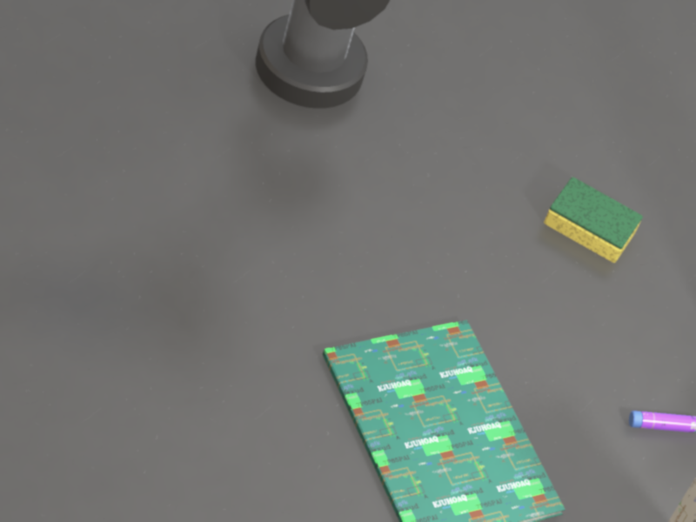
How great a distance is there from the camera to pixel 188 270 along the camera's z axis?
2.050 m

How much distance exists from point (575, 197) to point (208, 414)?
516 millimetres

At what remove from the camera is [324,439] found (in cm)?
194.9

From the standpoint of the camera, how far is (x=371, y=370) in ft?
6.575

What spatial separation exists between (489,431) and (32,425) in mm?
458

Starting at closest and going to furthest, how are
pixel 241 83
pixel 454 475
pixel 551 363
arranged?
1. pixel 454 475
2. pixel 551 363
3. pixel 241 83

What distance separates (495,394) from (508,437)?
0.053 m

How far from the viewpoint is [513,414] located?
2005 millimetres

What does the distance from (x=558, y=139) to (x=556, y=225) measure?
14.4cm

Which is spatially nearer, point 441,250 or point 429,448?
point 429,448

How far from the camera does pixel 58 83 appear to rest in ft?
7.153

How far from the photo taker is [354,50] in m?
2.261

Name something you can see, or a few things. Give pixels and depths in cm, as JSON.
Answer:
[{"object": "sponge", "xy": [592, 219], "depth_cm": 217.4}]

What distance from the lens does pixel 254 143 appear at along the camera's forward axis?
2.184m

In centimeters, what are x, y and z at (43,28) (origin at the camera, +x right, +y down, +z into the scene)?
(-34.6, -26.5, 223.0)

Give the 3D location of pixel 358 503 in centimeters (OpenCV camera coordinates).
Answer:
(1.0, 23.6, 190.9)

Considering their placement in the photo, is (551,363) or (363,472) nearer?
(363,472)

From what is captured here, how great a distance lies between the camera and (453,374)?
2.022 metres
